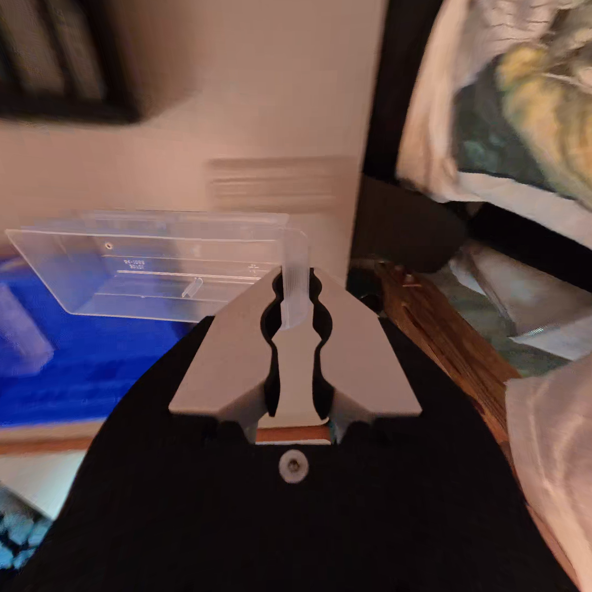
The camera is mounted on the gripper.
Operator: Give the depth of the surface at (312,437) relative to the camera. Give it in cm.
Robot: 54.6
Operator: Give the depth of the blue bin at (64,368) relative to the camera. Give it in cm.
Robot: 40.3
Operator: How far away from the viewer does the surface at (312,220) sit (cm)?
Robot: 30.7
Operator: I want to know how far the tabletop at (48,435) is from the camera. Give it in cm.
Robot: 52.7
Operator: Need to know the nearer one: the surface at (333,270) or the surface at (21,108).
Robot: surface at (21,108)
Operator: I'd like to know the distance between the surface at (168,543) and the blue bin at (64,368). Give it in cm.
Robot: 51.4
